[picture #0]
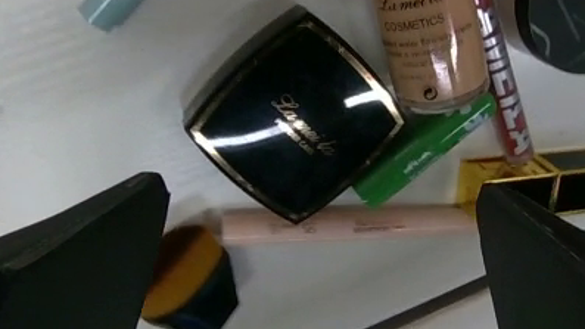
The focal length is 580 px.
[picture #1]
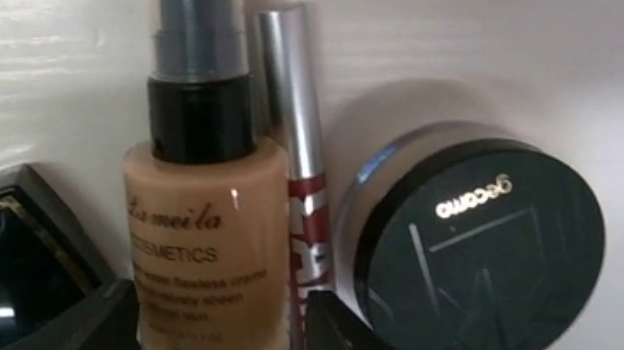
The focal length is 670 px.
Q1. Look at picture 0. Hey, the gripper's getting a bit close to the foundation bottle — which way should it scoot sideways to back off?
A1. left

